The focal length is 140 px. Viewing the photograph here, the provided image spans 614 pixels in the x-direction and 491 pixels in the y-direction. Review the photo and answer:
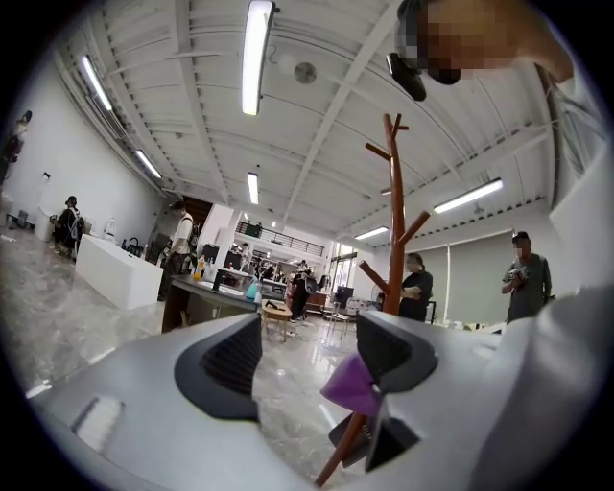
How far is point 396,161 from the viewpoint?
370 mm

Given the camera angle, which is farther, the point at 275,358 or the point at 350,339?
the point at 350,339

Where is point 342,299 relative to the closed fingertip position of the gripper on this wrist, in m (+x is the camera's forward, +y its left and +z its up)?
(4.980, -1.174, -1.998)

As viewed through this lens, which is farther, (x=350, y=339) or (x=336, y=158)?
(x=350, y=339)

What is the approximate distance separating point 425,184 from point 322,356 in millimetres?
3105

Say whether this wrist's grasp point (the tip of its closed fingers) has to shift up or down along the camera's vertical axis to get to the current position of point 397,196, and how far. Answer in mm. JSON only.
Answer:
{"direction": "up", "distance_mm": 180}

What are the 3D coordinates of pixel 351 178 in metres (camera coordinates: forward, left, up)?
(2.329, -0.718, 1.131)

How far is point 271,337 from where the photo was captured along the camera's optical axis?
80.02 inches

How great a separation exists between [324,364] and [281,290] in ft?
9.260

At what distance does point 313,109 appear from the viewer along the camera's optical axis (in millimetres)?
1330

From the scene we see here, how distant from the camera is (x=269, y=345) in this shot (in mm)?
1740

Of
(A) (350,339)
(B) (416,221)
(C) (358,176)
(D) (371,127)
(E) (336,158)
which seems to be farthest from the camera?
(A) (350,339)

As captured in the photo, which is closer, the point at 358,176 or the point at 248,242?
the point at 358,176

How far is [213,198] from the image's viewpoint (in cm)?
373.0

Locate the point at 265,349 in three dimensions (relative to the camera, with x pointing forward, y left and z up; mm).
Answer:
(1613, 586, -1385)

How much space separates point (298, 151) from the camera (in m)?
2.015

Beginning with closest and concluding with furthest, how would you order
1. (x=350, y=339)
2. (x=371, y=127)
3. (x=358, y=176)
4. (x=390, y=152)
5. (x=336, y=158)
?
(x=390, y=152) → (x=371, y=127) → (x=336, y=158) → (x=358, y=176) → (x=350, y=339)

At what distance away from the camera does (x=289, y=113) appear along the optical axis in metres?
1.423

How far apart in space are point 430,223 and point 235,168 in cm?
462.0

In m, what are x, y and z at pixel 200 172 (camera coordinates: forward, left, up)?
(2.855, 2.677, 1.777)

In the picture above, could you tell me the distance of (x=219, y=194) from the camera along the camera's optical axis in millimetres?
3764

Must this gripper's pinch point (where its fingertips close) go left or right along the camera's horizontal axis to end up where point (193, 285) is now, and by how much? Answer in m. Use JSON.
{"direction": "left", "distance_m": 0.936}

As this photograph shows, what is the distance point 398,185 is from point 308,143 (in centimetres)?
198.3

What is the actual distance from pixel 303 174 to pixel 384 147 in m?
1.290

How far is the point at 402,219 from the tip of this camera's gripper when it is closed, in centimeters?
32.2

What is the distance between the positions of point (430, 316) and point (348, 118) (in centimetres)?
401.8

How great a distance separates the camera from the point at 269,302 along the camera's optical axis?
2.272 metres
